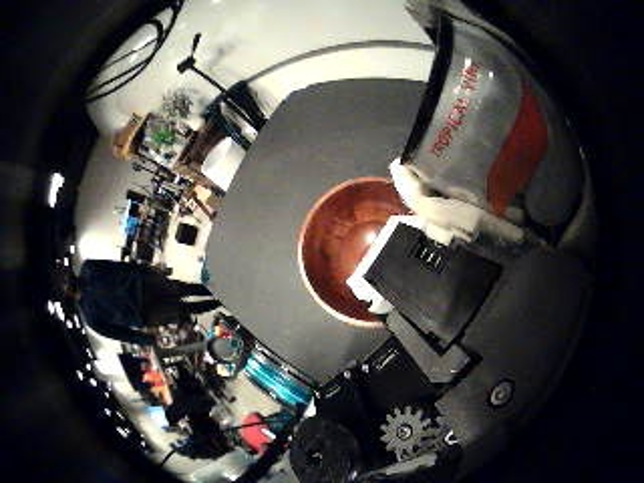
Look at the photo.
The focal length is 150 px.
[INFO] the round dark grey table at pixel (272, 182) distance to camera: 15 in.
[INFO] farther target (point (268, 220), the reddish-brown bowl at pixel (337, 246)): Point (268, 220).
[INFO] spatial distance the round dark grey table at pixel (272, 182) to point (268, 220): 4 in.
